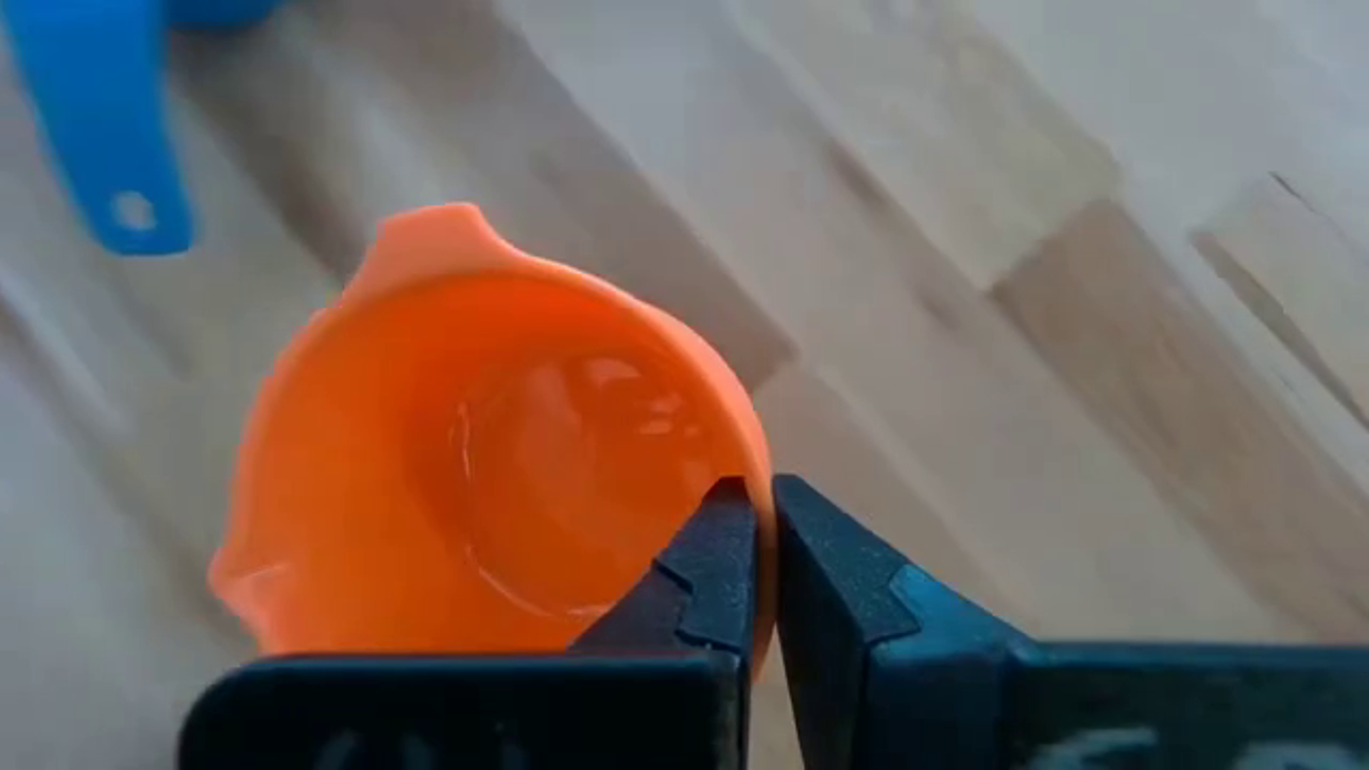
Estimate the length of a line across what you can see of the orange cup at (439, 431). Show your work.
Actual size ≈ 7.7 cm
Opposite edges: (248, 426), (762, 440)
Size in the image = √((762 − 248)² + (440 − 426)²) = 514 px
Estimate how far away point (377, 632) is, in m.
0.119
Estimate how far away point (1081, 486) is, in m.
0.171
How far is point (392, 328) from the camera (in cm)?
11.3
